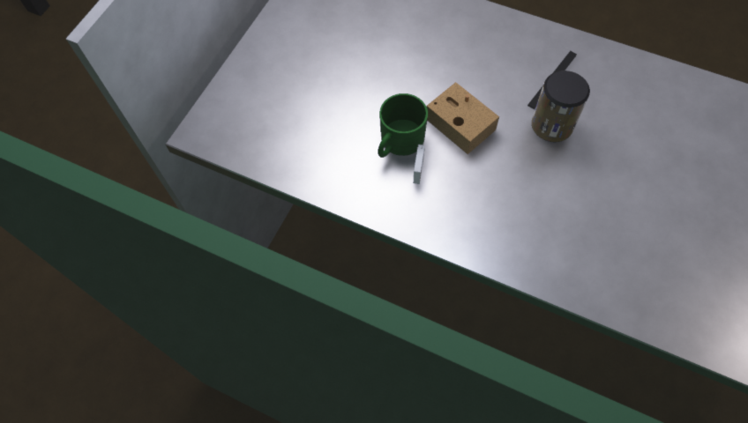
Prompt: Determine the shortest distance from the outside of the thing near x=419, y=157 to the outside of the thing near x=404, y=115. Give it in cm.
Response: ~0.8 centimetres

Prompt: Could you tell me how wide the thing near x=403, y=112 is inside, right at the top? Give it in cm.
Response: ~7.4 centimetres

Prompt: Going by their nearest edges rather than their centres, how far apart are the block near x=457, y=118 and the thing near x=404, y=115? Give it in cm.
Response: ~1.6 centimetres

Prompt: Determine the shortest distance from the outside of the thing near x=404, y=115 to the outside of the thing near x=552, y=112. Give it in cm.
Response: ~18.8 centimetres

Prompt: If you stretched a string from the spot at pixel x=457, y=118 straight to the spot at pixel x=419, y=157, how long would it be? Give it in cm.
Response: ~10.5 centimetres

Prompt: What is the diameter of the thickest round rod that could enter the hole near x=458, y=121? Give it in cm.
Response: ~1.9 centimetres

